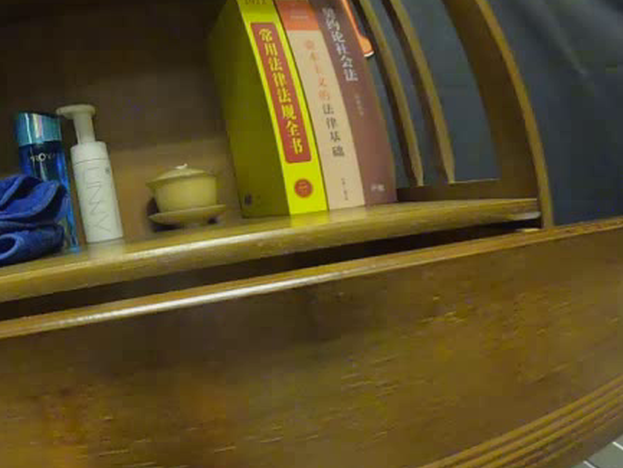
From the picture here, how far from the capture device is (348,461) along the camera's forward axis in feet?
0.529

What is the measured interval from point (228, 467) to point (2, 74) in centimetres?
58.7

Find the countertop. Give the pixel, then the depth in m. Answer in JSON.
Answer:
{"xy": [134, 257], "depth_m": 0.207}

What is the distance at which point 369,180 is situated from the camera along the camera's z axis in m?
0.455

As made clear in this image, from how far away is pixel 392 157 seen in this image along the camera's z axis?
1.529ft

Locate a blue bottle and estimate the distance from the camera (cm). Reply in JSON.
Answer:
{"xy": [39, 146], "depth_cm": 43.4}

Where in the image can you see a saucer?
(186, 218)

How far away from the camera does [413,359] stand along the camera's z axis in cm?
17.0

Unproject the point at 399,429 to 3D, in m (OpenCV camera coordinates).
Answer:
(0.039, 0.083, 0.169)

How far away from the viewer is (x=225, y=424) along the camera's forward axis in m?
0.146

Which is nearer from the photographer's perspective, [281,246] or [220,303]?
[220,303]

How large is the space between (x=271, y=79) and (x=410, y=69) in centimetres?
13.1

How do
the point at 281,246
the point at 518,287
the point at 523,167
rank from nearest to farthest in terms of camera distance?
the point at 518,287 → the point at 281,246 → the point at 523,167

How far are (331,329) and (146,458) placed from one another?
8.2 cm

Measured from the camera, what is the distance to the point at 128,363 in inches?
5.35

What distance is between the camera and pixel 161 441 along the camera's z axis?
13.8 cm

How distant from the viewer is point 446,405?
176mm

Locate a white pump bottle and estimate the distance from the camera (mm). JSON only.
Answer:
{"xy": [94, 174], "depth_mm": 481}

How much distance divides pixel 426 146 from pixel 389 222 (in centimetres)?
21.6

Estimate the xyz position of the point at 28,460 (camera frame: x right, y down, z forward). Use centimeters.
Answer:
(-9.3, 8.9, 12.1)

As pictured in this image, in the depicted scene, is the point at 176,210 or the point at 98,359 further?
the point at 176,210
